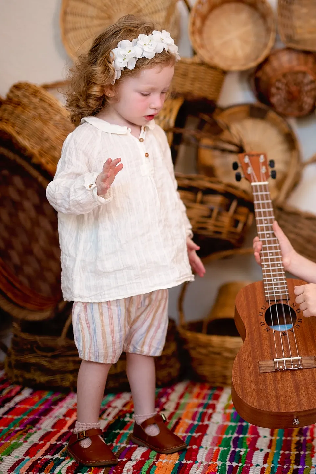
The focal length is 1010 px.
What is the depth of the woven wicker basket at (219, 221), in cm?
221.7
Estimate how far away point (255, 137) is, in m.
2.395
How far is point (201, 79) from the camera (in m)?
2.265
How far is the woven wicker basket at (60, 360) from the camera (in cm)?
220.5
